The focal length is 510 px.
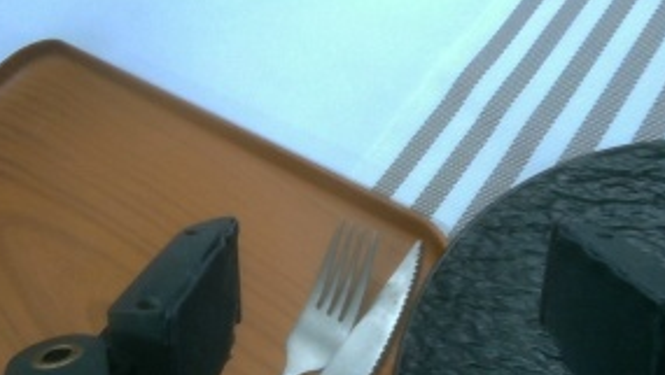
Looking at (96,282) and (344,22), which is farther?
(344,22)

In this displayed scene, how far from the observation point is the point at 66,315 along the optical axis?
247mm

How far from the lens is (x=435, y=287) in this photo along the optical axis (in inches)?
7.27

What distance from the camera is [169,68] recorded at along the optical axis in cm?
35.0

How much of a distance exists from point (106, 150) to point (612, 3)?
302 mm

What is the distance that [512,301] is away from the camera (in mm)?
181

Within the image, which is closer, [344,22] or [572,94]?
[572,94]

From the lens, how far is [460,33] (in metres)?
0.297

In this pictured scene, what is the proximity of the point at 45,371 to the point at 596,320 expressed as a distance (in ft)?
0.266

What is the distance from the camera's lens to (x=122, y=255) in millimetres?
261

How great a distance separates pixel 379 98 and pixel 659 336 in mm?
227

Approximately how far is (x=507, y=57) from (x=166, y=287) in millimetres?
248

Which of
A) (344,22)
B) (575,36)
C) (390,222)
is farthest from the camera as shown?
(344,22)

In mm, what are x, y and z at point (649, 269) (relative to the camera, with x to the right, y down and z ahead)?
(49, 13, 76)

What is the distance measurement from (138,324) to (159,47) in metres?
0.336

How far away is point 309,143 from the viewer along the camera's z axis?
27.6cm

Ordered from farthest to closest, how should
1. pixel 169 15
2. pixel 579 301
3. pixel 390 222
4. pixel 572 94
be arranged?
pixel 169 15 > pixel 572 94 > pixel 390 222 > pixel 579 301

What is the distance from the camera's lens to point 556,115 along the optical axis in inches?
9.56

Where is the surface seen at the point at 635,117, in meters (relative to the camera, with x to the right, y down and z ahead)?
(0.139, -0.032, 0.231)

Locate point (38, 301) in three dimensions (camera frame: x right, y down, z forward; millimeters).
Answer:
(-149, 58, 257)

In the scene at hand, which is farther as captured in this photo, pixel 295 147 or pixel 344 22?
pixel 344 22

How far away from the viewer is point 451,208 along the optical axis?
228mm

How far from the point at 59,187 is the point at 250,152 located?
0.398 feet
